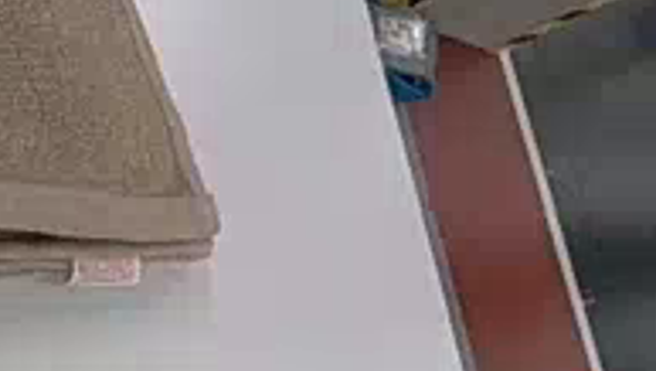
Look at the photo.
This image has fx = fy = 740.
**Tell me the distance from the viewpoint to the surface at <576, 212>. Answer in centimetres. Format: JSON**
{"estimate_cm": 319.7}

**The surface at <232, 263> and the surface at <32, 277>: which one is nearer to the camera? Format: JSON**
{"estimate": "surface at <32, 277>"}

**is the surface at <599, 212> further away than 800 cm from cam
Format: JSON**
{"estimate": false}

**Between the surface at <39, 219> and the surface at <542, 137>, which is at greater depth? Format: JSON**
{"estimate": "surface at <542, 137>"}

**Find the depth of the surface at <239, 260>. Answer in centimetres. Format: JSON**
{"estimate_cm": 31.4}

